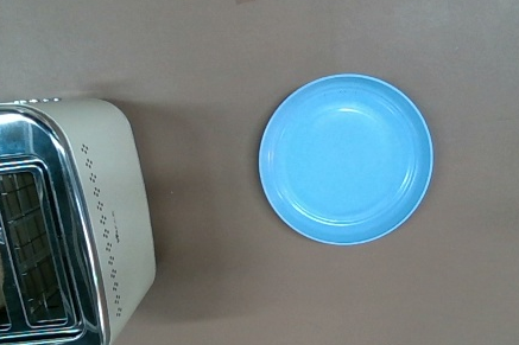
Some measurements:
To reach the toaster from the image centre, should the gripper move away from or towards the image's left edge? Towards.
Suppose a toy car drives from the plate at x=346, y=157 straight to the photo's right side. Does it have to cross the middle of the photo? No.
